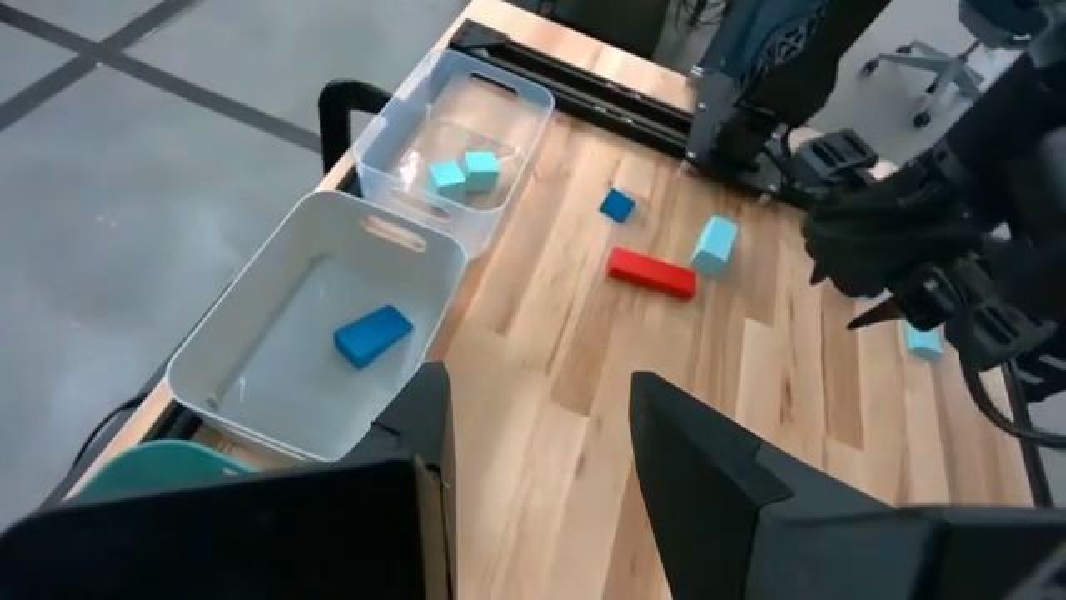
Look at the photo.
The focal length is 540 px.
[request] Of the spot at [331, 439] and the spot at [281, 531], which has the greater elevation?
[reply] The spot at [281, 531]
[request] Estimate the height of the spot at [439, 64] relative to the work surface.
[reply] 3.9 centimetres
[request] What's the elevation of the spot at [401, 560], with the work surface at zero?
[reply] 37.1 centimetres
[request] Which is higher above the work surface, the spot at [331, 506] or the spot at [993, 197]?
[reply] The spot at [331, 506]
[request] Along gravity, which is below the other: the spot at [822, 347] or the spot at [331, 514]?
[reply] The spot at [822, 347]
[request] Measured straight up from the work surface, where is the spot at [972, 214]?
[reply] 23.2 centimetres
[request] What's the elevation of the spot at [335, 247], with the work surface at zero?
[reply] 2.0 centimetres
